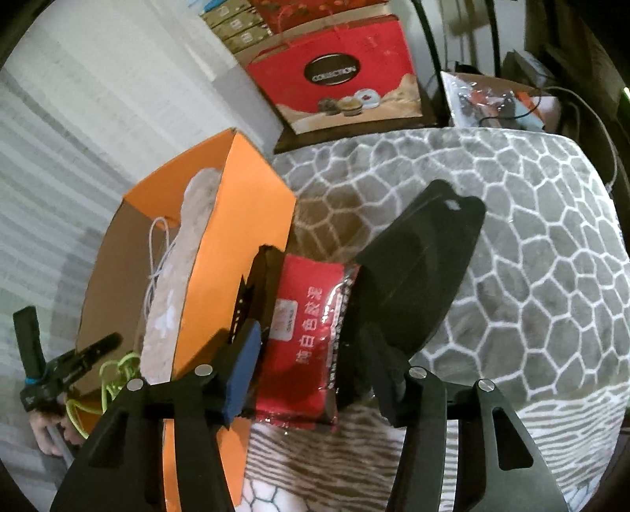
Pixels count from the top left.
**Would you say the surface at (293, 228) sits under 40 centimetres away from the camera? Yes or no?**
Yes.

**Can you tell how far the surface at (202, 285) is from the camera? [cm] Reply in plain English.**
The camera sees the surface at (202, 285) at a depth of 11.1 centimetres.

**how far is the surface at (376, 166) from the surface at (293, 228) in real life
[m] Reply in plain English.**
As the crow flies, the surface at (293, 228) to the surface at (376, 166) is 0.095 metres.

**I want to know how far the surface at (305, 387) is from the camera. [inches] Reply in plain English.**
In camera coordinates, the surface at (305, 387) has a depth of 4.6 inches.

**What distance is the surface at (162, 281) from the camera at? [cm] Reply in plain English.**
The surface at (162, 281) lies at roughly 22.0 centimetres from the camera.

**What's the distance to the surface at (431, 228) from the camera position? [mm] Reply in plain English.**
The distance from the camera to the surface at (431, 228) is 159 millimetres.

